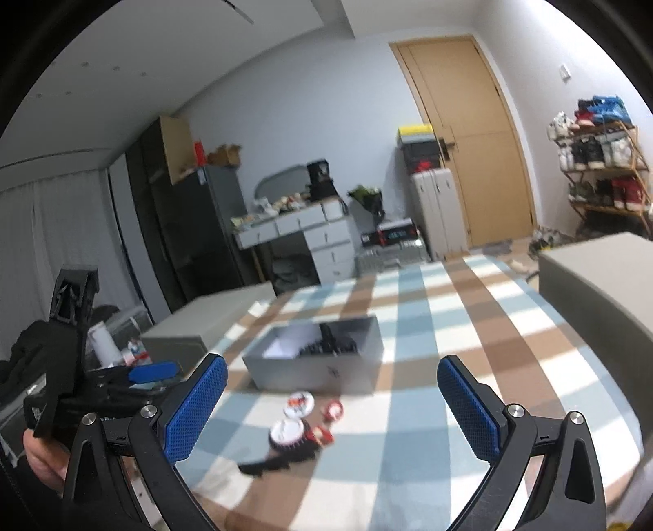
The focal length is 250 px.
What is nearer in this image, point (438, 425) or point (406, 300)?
point (438, 425)

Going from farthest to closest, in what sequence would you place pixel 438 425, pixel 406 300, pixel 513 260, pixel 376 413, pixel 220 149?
pixel 220 149 > pixel 513 260 > pixel 406 300 > pixel 376 413 > pixel 438 425

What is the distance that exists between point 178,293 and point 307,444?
2836 millimetres

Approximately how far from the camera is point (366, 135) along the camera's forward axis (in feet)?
6.301

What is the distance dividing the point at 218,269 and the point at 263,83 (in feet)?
6.364

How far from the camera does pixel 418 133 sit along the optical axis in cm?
150.0

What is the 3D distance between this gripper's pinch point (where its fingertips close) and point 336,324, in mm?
246

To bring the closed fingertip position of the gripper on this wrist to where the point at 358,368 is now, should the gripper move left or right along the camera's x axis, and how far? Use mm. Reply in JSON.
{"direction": "right", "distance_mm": 28}

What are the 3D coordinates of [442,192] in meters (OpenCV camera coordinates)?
(0.732, -0.610, 1.510)

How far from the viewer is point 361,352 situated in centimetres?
27.1

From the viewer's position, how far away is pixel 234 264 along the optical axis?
2.065 meters

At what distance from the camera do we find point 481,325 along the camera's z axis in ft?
1.102

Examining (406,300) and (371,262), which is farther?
(371,262)

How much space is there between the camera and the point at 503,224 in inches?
75.12

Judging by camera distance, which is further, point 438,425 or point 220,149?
point 220,149

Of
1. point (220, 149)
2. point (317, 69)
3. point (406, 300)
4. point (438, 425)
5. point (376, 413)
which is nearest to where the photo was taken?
point (438, 425)

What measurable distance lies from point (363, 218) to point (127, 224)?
2.844 metres

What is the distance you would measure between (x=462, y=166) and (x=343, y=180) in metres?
1.086

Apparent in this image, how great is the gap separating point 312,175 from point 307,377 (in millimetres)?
1742

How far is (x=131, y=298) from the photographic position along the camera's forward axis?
101.41 inches

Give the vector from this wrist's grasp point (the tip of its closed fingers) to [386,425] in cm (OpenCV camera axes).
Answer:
(5.4, 11.3, 10.2)

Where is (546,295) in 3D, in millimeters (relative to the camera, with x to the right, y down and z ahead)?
(412, 25, 357)

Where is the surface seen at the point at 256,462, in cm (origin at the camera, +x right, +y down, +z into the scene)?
(-8.1, 18.8, 20.6)

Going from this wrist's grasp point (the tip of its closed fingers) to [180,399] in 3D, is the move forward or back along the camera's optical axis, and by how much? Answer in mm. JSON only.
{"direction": "back", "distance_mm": 59}

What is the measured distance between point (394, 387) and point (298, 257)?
2.028 m

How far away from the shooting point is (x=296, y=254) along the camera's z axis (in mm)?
2365

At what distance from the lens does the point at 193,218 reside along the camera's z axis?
2018 mm
